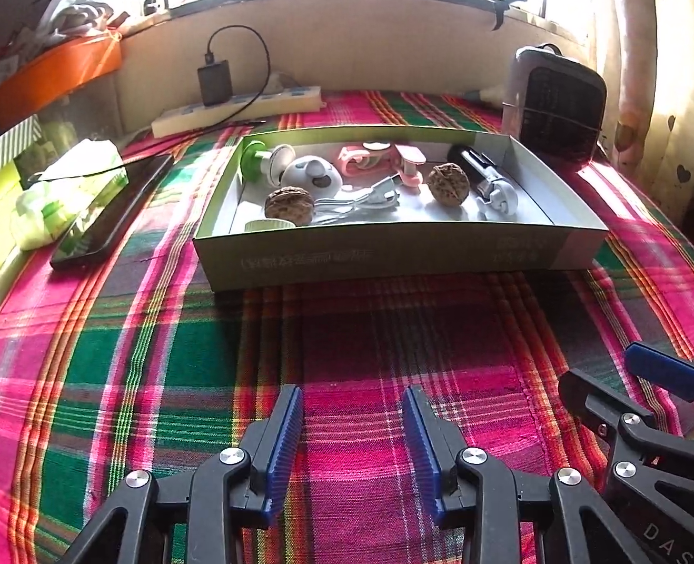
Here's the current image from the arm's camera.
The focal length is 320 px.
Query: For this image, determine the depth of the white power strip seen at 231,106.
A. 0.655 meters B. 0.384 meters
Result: B
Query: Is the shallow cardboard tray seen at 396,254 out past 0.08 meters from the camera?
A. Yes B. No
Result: A
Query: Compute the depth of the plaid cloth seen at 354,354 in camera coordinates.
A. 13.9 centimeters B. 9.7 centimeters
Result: A
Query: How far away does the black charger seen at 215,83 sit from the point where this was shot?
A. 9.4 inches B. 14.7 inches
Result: B
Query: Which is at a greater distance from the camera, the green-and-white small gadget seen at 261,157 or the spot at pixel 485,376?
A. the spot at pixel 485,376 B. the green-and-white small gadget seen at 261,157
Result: B
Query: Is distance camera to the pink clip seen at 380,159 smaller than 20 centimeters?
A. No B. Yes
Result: A
